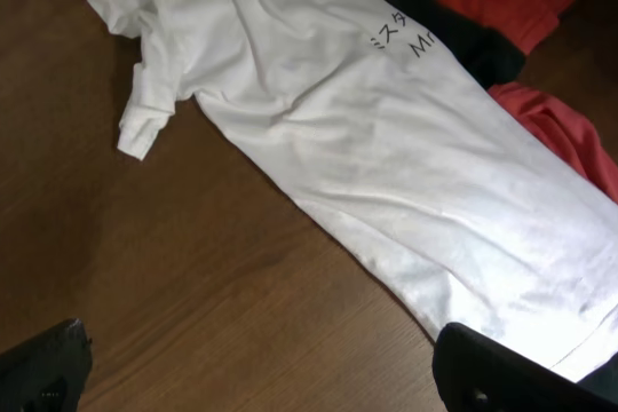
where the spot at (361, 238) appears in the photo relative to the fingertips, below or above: Above
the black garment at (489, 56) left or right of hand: Right
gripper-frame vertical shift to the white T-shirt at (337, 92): 0.03 m up
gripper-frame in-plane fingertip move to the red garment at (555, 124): 0.25 m to the right, 0.00 m up
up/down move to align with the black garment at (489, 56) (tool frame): 0.06 m up
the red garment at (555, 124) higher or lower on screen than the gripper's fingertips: Higher
